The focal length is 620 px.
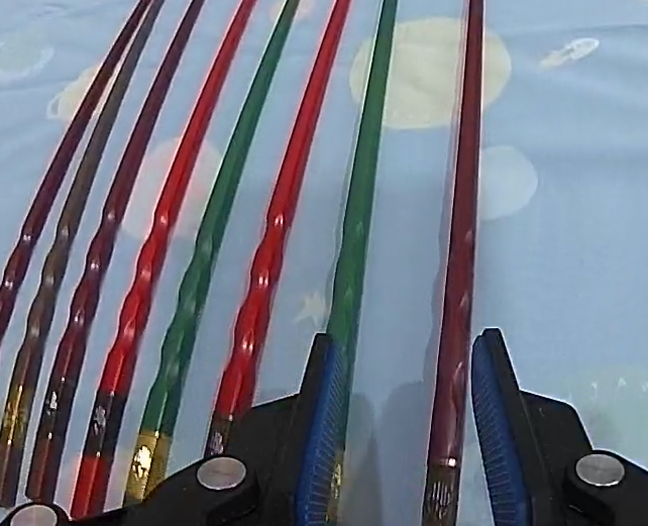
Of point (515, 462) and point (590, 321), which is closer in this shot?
point (515, 462)

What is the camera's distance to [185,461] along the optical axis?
0.525ft

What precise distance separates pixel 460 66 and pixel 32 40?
0.773 ft

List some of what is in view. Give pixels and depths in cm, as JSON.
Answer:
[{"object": "green chopstick", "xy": [369, 148], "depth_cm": 18.7}]

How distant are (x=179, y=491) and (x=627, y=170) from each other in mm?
141

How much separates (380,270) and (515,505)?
9.7cm

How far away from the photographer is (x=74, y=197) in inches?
8.81

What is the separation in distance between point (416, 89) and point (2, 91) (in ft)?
0.716

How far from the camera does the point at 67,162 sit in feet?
0.772

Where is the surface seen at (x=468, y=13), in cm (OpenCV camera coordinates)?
(5.0, -8.7, 20.2)

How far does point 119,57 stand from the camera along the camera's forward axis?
0.258 m

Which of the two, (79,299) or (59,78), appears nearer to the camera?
(79,299)

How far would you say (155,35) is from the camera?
257 millimetres

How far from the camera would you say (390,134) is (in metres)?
0.189

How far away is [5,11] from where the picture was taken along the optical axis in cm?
33.2

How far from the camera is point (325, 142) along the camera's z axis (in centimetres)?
19.6

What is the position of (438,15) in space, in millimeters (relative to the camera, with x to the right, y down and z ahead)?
(40, -88, 208)

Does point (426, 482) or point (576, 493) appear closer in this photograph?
point (576, 493)
